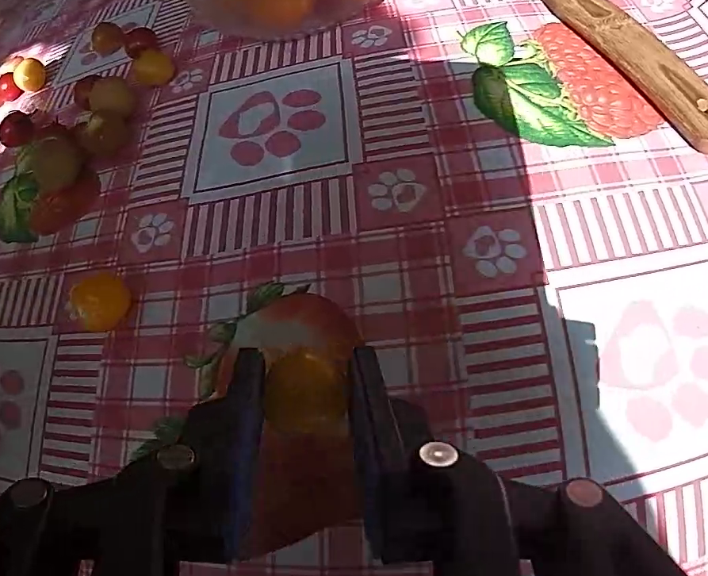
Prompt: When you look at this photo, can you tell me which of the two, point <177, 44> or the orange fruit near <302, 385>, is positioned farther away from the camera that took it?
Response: point <177, 44>

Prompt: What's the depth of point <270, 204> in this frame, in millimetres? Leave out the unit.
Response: 175

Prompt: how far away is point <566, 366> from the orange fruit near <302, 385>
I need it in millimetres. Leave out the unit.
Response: 76

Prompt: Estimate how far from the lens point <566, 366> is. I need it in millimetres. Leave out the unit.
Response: 132

